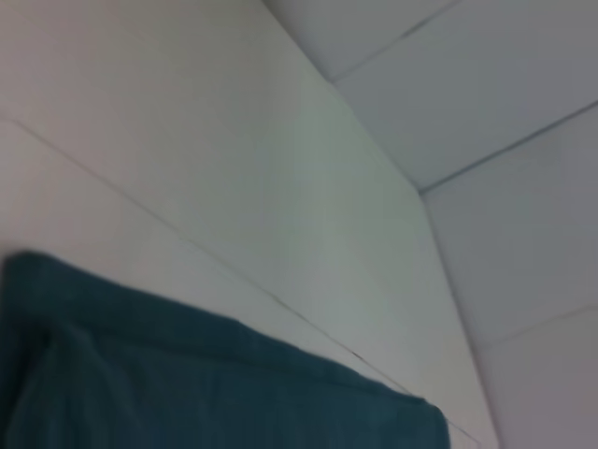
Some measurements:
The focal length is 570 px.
Question: Depth-wise, the spot at pixel (x=36, y=182) or the spot at pixel (x=581, y=236): which comes first?
Answer: spot at pixel (x=36, y=182)

Question: I want to know how far the spot at pixel (x=122, y=18) is from the camera. Report lengths in m. Number only.
Answer: 0.488

Question: Farther one, the spot at pixel (x=213, y=348) or the spot at pixel (x=420, y=219)?
Answer: spot at pixel (x=420, y=219)

Question: What's the 3D distance the spot at pixel (x=420, y=250) to the spot at pixel (x=36, y=182)? Report lengths in m. Number only.
Answer: 0.802

Question: Is the spot at pixel (x=481, y=103) less than 2 metres away from where the picture was taken?
Answer: yes

